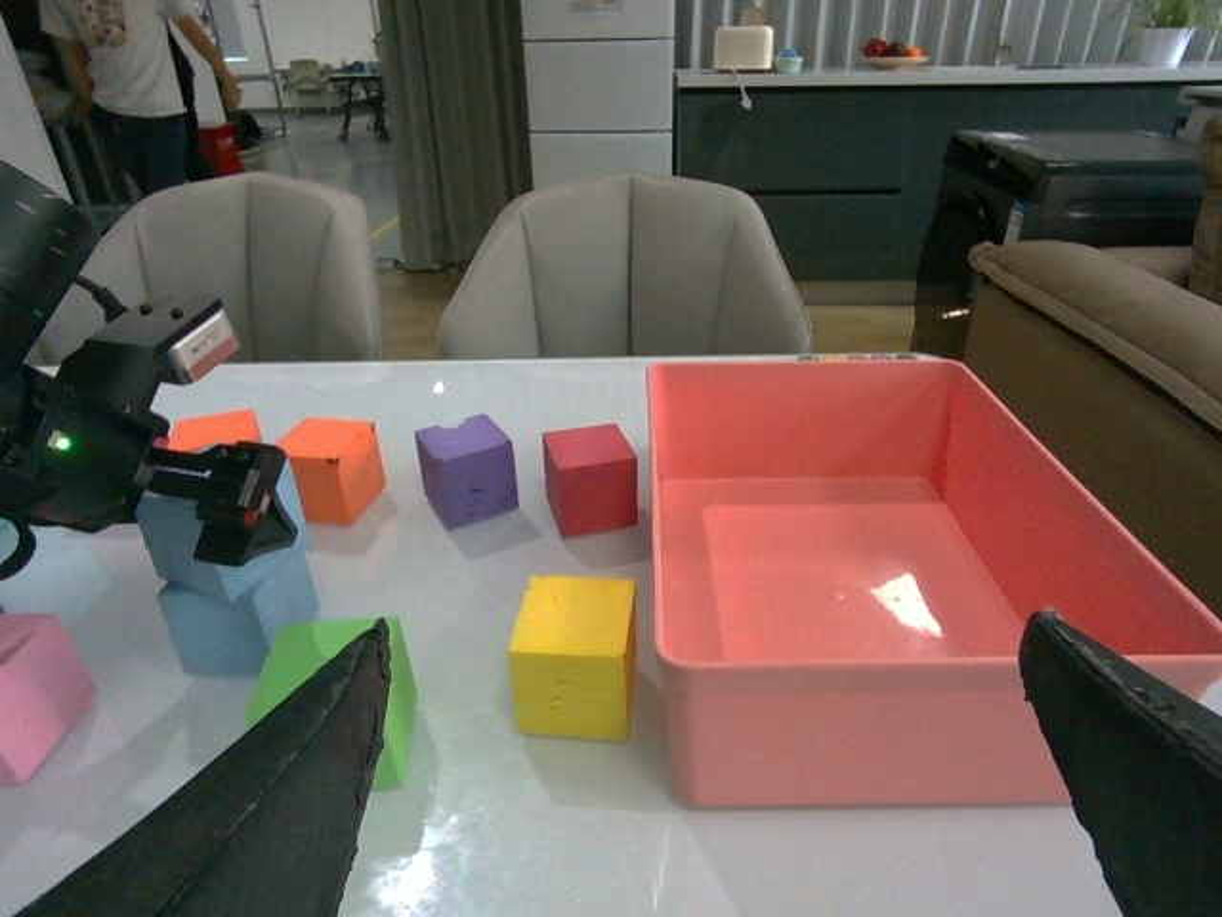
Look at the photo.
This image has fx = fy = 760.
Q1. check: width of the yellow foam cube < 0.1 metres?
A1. Yes.

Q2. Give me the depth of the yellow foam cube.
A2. It's 0.391 metres away.

